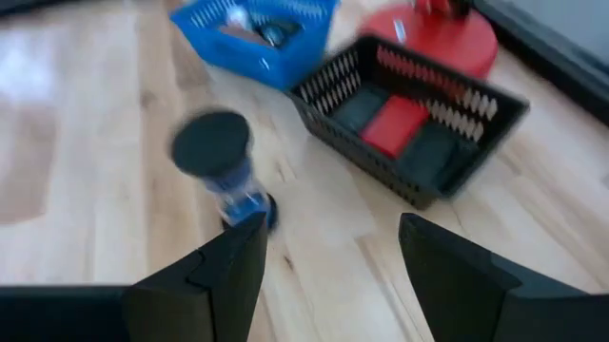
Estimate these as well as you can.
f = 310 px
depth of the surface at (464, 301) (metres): 0.07
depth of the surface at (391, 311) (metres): 0.20
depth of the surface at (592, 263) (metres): 0.21
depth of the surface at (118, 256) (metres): 0.24
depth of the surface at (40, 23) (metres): 0.47
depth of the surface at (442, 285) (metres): 0.08
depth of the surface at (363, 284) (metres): 0.22
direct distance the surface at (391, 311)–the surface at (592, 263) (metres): 0.14
